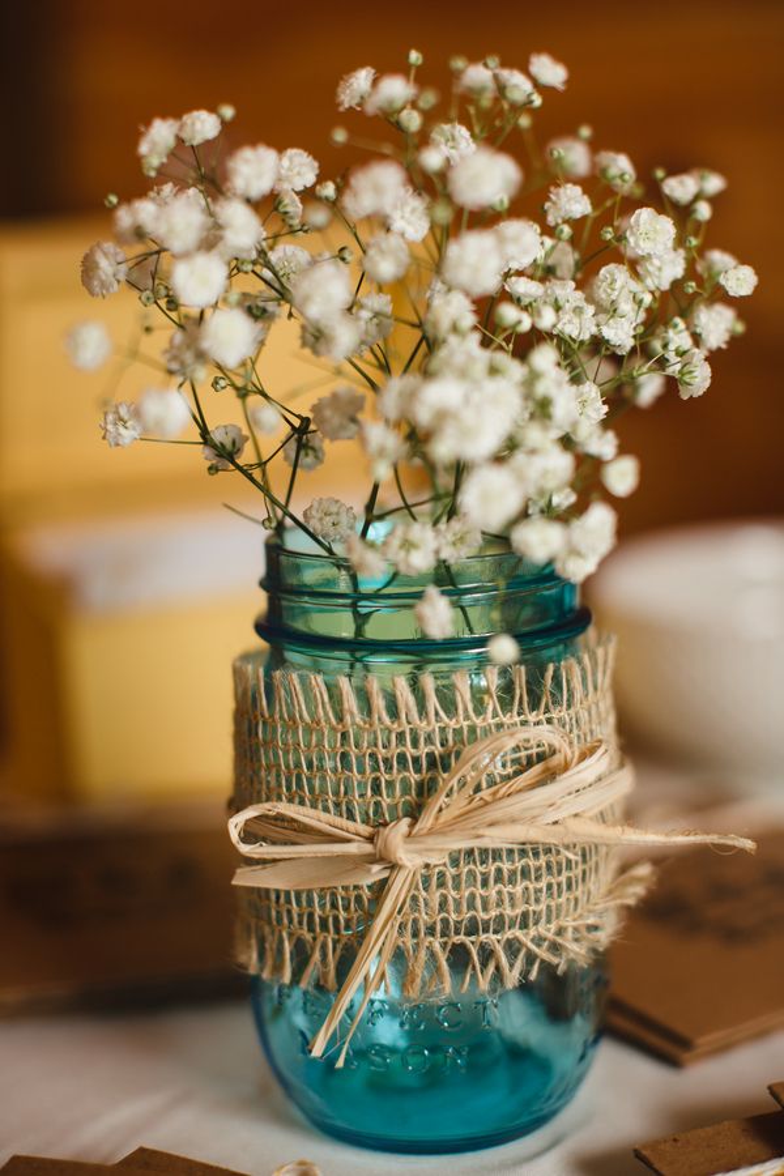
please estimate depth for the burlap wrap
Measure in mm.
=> ~434 mm
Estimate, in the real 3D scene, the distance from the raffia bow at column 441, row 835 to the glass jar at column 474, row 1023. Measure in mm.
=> ~48 mm
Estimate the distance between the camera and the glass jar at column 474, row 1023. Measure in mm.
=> ~442 mm
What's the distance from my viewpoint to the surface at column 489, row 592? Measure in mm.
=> ~432 mm
